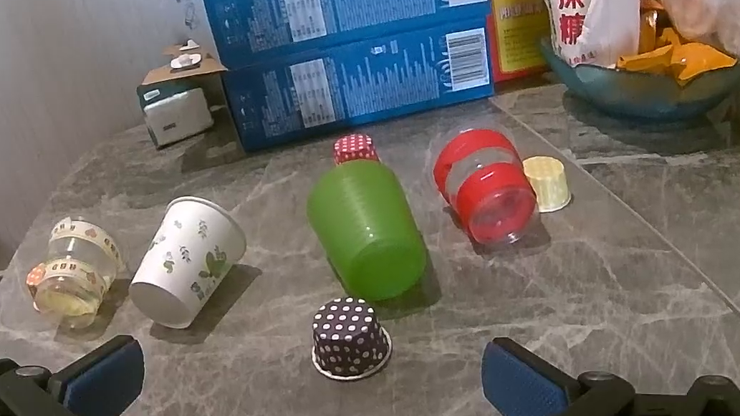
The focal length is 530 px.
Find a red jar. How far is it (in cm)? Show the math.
Location: (477, 172)
Endpoints: (459, 134), (513, 241)
Span in pixels = √((513 - 459)² + (241 - 134)²) = 120 px
Real span ≈ 8.6 cm
Depth = focal length · real span / span in pixels = 530 · 8.6 / 120 = 38.0 cm
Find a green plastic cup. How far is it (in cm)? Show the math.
Location: (362, 220)
Endpoints: (336, 166), (401, 293)
Span in pixels = √((401 - 336)² + (293 - 166)²) = 143 px
Real span ≈ 9.9 cm
Depth = focal length · real span / span in pixels = 530 · 9.9 / 143 = 36.7 cm
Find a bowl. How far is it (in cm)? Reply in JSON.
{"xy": [625, 94], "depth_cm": 42.2}
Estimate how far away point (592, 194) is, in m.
0.391
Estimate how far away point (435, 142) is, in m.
0.528
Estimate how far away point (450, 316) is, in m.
0.325
